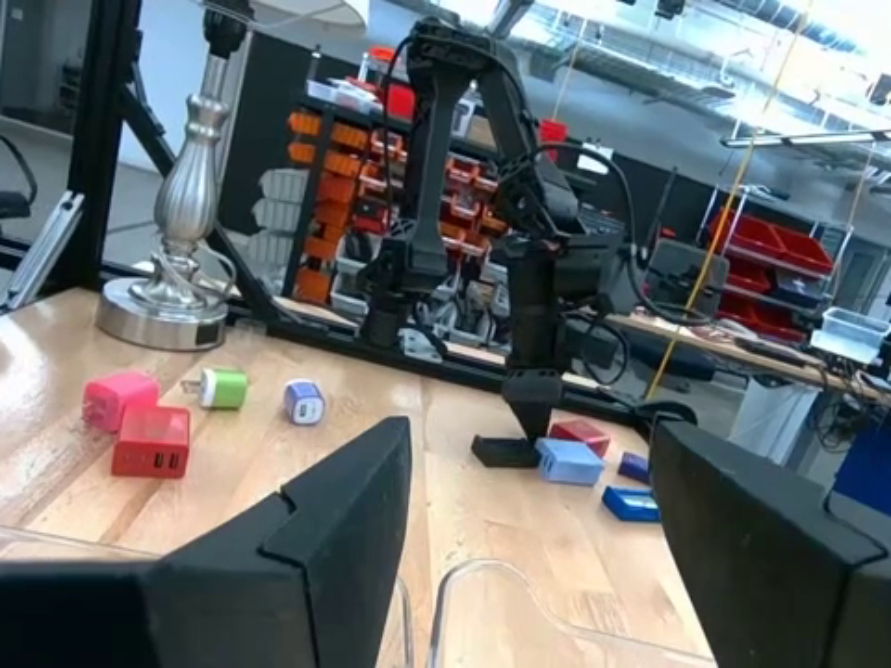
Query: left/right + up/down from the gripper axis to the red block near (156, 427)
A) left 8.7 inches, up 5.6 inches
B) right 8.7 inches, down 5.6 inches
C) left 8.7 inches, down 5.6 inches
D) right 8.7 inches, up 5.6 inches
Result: C)
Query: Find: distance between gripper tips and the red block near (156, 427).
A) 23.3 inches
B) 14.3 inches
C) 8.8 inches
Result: B)
